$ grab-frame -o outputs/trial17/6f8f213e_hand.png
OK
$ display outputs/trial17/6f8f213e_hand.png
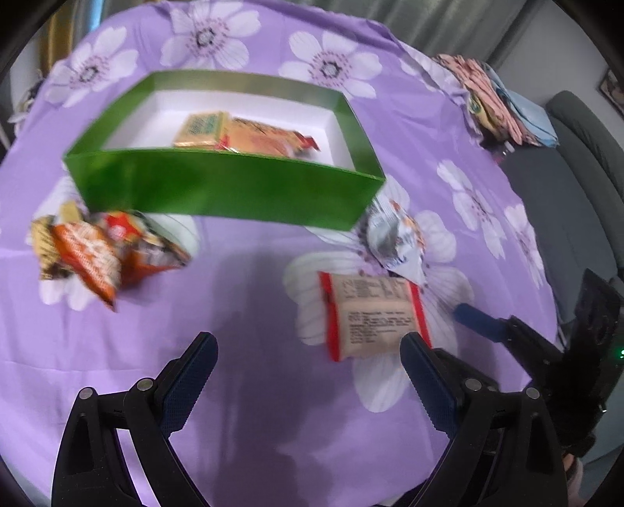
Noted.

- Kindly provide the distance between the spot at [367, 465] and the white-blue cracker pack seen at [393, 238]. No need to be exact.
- about 0.18 m
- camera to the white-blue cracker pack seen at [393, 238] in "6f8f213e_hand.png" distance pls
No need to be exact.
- about 0.18 m
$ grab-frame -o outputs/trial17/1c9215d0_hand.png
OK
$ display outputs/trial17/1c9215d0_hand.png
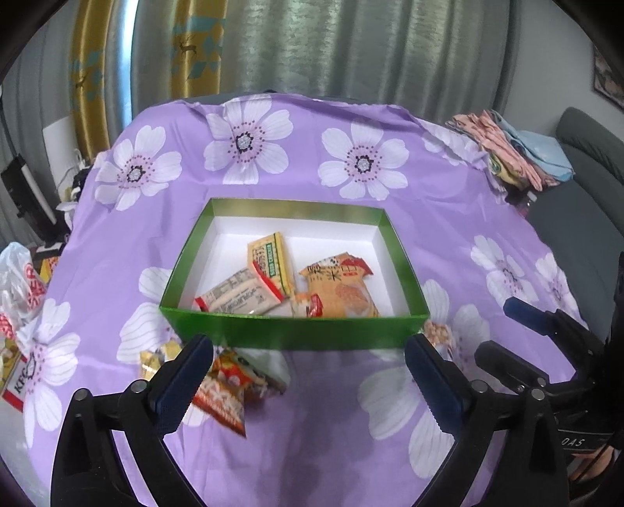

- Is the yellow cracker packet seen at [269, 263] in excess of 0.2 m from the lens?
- yes
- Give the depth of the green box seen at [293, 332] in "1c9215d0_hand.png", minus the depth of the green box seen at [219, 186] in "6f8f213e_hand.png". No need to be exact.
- 0.06 m
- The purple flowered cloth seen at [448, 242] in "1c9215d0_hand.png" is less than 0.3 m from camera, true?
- no
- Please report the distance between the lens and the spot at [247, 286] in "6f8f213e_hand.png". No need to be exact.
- about 0.17 m
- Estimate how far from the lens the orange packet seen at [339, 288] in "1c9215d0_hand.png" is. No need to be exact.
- about 0.25 m
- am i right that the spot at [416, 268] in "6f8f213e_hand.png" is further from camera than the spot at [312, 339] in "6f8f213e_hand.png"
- yes
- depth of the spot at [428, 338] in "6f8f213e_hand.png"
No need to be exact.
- about 0.19 m
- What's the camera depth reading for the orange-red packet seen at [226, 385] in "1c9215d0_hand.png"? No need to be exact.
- about 0.17 m
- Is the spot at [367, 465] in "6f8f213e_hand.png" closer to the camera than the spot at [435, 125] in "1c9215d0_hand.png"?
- yes
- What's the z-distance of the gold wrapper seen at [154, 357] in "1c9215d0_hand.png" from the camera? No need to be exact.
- about 0.18 m
